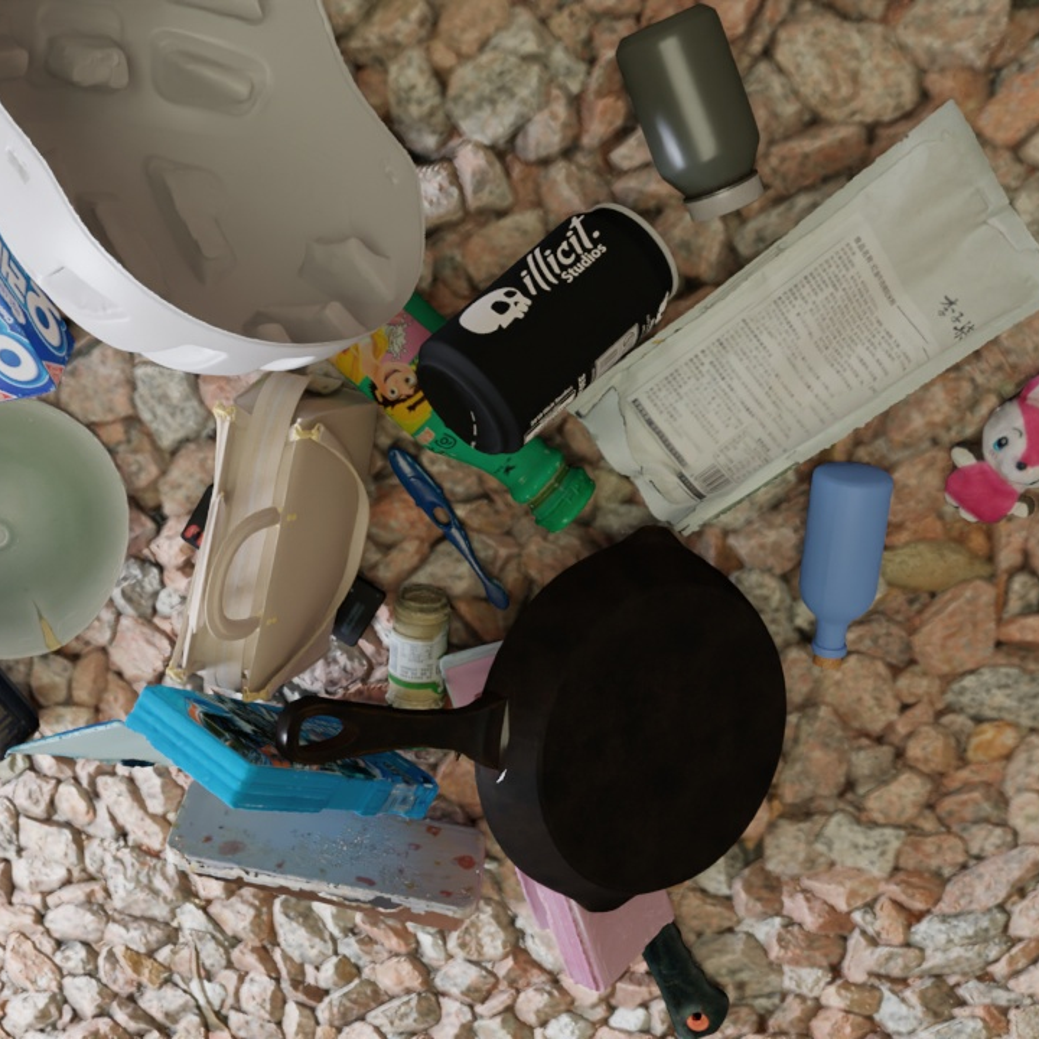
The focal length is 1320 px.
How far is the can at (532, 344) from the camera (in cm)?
75.1
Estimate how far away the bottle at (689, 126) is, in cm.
73.9
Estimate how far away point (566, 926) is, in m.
0.83
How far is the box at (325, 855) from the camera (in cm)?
94.3
